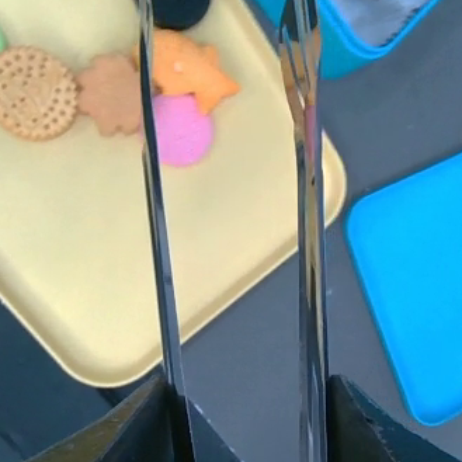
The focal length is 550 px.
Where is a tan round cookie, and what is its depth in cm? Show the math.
Location: (31, 89)
Edge pixels: (30, 47), (30, 139)
Size in the image = 139 − 47 = 92 px
True size ≈ 4.9 cm
Distance = focal length × true size / size in the image = 550 × 4.9 / 92 = 29.3 cm
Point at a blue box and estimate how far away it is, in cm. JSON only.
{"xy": [346, 54], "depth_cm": 32.3}
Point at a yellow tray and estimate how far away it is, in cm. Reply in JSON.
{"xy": [44, 216], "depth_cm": 32.2}
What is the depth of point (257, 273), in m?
0.365
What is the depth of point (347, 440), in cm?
11.7
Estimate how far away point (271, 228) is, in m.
0.368
